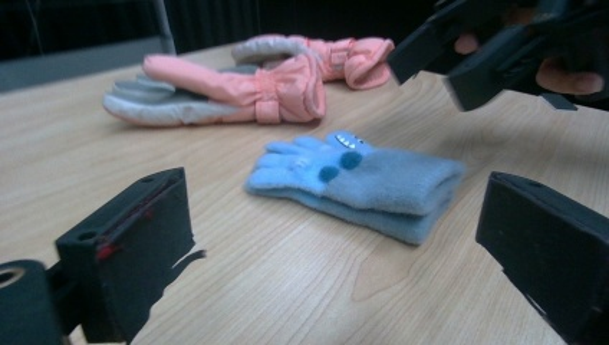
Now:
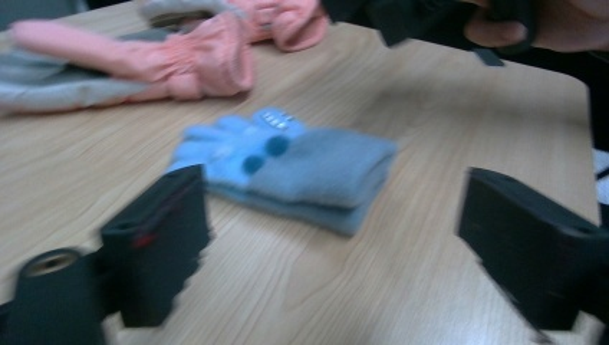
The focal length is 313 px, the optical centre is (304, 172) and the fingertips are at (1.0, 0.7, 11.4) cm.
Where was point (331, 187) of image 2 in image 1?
[401, 194]
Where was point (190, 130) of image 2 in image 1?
[272, 144]
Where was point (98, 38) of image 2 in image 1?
[204, 69]
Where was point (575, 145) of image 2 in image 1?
out of view
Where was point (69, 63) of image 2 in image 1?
[179, 88]
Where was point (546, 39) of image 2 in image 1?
out of view
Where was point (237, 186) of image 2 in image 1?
[313, 191]
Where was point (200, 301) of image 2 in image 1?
[274, 285]
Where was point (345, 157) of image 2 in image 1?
[414, 171]
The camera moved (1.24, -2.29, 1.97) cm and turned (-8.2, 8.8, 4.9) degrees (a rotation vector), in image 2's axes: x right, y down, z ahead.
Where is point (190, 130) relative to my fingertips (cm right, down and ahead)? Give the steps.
In image 1: (272, 144)
Lens distortion: small
Corrected for the turn = (272, 144) rotated by (8.2, -8.8, -4.9) degrees = (216, 102)
Shift in y = 102 − 130 = -28 px
Pixels from centre = 102 − 172 = -70 px
Depth = (focal length × move down − pixels from centre × move ahead) / shift = (313 × (-2.29) − (-70) × 1.97) / (-28) = (-716.77 − (-137.9)) / (-28) = -578.87 / (-28) = 20.7 cm
Right of the camera = (x − centre x) × depth / focal length = (190 − 304) × 20.7 / 313 = -7.5 cm
Down from the camera = (y − centre y) × depth / focal length = (130 − 172) × 20.7 / 313 = -2.8 cm
Offset = (right, down, depth) − fingertips = (-7.5, -2.8, 20.7) − (1.0, 0.7, 11.4) = (-8.5, -3.5, 9.3) cm
Between the fingers? no
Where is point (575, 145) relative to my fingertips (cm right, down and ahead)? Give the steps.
In image 1: out of view, so can't triangulate
Depth by eye ≈ 23.7 cm
Right of the camera ≈ 20.7 cm
Down from the camera ≈ -2.1 cm
Offset = (right, down, depth) − fingertips = (20.7, -2.1, 23.7) − (1.0, 0.7, 11.4) = (19.7, -2.8, 12.3) cm
Between the fingers? no
